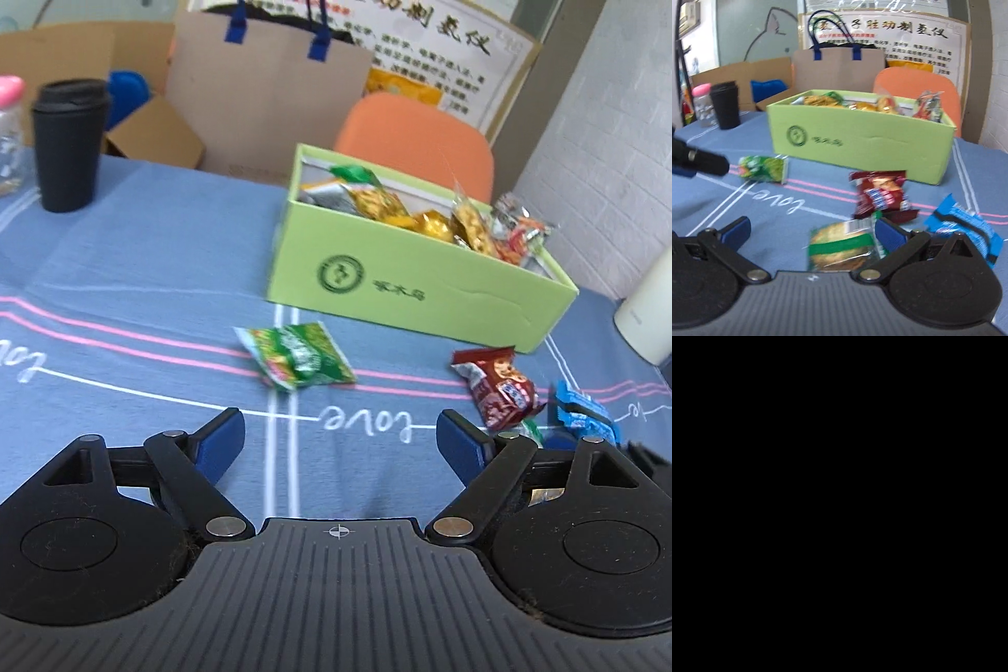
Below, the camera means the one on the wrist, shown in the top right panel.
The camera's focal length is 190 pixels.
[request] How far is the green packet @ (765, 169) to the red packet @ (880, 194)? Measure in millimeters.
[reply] Roughly 152 mm in a straight line.
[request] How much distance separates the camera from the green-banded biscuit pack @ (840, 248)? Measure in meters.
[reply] 0.139 m, roughly.
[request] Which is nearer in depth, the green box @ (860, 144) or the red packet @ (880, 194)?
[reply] Going with the red packet.
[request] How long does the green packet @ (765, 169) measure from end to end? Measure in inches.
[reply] It's 2.8 in long.
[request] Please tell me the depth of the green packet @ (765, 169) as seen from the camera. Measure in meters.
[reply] Roughly 0.256 m.
